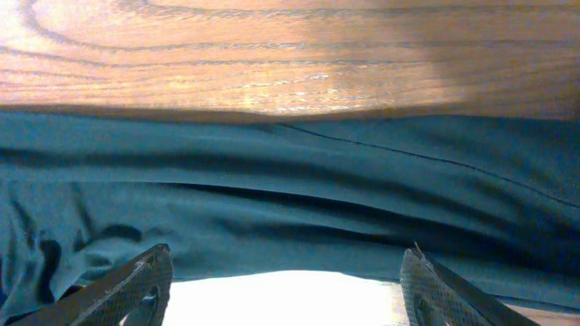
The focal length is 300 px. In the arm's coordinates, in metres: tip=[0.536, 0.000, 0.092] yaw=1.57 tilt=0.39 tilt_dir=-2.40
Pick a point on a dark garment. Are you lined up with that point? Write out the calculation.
Dark garment: at (299, 196)
Going straight down, the gripper lands at: (329, 194)
Error right in the picture ≈ -0.020 m
Error up in the picture ≈ -0.003 m
Picture right, in the arm's axes = (cos(yaw), sin(yaw)) = (cos(1.57), sin(1.57)) = (0.001, 1.000)
Picture up, in the arm's axes = (-sin(yaw), cos(yaw)) = (-1.000, 0.001)
Move = error right · picture right + error up · picture up = -0.020 · (0.001, 1.000) + (-0.003) · (-1.000, 0.001) = (0.003, -0.020) m
Goal = tip + move = (0.536, 0.000) + (0.003, -0.020) = (0.539, -0.020) m
Distance to move = √(0.003² + (-0.020)²) = 0.02022 m
Lined up (within 0.02 m)? 0.02022 ≥ 0.02, so no
